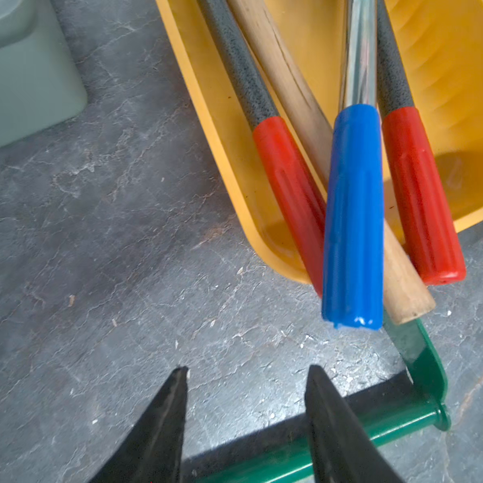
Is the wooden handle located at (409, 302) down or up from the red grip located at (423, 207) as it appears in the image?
down
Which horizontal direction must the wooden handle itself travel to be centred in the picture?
left
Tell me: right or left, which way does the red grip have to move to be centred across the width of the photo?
left
